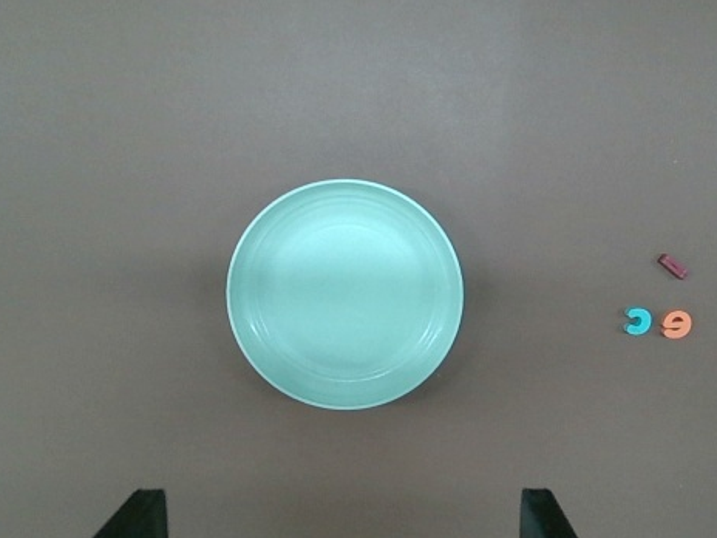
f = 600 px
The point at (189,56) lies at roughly 498 millimetres from the camera.
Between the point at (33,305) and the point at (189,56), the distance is 257 millimetres.
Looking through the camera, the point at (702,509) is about 553 millimetres away.
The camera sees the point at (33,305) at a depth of 537 millimetres.
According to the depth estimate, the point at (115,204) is 521 millimetres from the camera.
